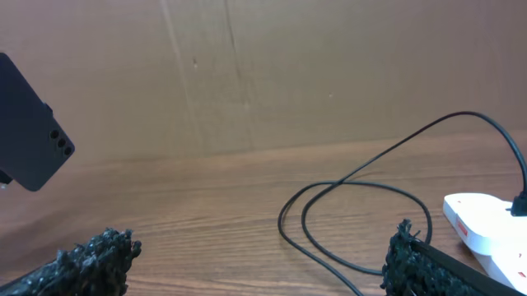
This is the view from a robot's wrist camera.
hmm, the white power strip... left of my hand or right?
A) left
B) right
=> B
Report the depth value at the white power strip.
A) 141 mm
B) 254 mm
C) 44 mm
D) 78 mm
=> B
